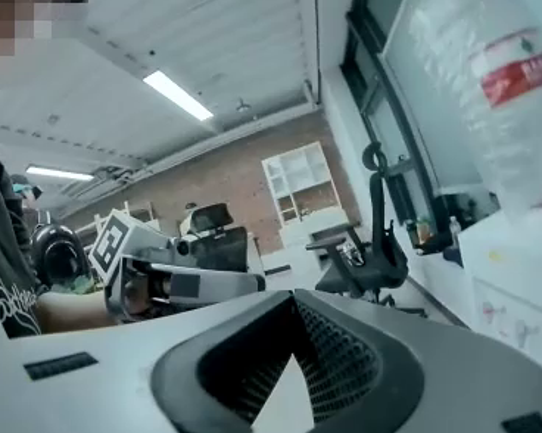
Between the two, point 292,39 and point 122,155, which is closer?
point 292,39

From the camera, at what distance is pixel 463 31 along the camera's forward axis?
8.47 inches

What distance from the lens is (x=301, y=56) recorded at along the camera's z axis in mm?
2447

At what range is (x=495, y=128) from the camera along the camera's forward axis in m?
0.249

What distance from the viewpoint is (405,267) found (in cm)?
121.2

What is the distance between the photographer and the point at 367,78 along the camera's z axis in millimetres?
2152

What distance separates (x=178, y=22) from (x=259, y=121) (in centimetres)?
201.6

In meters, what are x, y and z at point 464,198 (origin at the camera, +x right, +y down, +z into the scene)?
(1.408, -0.087, 1.282)

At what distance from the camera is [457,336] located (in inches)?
2.35

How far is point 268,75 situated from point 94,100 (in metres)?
2.260

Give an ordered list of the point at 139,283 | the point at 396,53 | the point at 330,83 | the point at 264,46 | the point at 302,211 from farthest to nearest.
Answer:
the point at 302,211, the point at 330,83, the point at 264,46, the point at 396,53, the point at 139,283

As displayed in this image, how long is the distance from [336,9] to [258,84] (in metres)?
1.637

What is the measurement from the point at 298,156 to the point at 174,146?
7.490 feet

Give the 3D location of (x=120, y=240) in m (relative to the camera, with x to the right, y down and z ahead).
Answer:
(-0.144, 0.027, 0.197)

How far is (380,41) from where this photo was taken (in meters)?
1.393

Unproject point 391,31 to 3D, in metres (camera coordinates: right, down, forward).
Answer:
(0.873, -1.344, 1.148)

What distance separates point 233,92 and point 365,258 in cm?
279.7

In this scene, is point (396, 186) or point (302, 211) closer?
point (396, 186)

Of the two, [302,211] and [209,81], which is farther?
[302,211]

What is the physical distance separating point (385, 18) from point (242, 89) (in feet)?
7.100

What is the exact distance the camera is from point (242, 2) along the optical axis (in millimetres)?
1417

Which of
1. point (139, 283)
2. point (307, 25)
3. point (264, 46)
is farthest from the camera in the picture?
point (264, 46)

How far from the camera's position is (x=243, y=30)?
1.775 m
